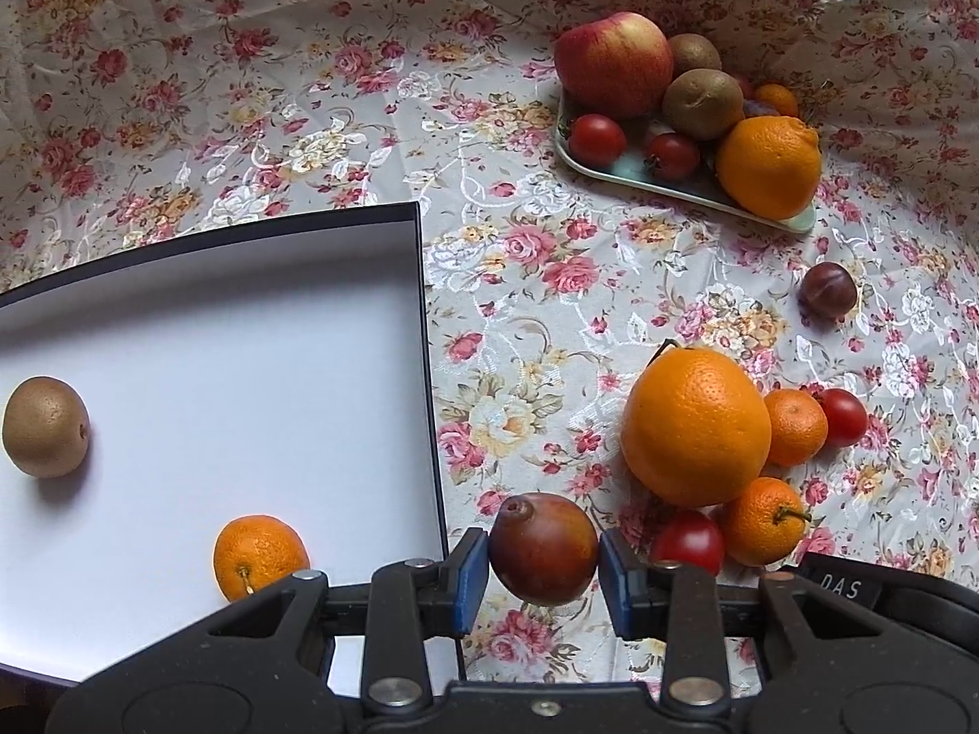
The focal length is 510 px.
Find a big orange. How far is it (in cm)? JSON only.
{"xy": [697, 427], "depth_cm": 19.3}
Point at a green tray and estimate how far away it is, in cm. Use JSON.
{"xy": [701, 189], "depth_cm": 29.7}
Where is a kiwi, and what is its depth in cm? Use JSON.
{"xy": [705, 103], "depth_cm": 24.6}
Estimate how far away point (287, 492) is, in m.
0.21
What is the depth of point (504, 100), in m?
0.30
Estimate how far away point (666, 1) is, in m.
0.27
